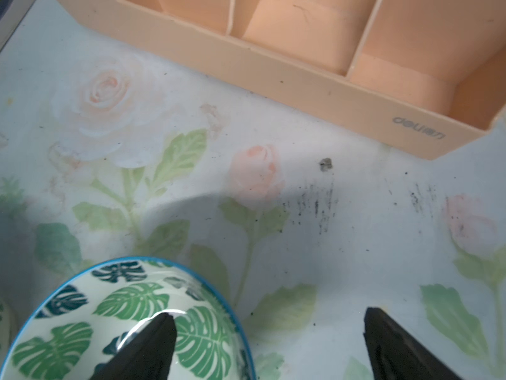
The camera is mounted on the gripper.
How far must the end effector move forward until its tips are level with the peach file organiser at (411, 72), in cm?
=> Looks like 13.3 centimeters.
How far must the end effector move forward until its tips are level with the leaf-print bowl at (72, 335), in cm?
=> Looks like 0.9 centimeters.
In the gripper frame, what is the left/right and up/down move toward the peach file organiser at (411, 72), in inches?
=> Move the gripper 4.6 inches to the right and 3.7 inches up.
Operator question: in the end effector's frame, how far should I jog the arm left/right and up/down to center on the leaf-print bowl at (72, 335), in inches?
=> Aligning the claw with the leaf-print bowl at (72, 335) in the gripper's own frame takes 4.2 inches to the left and 1.1 inches down.
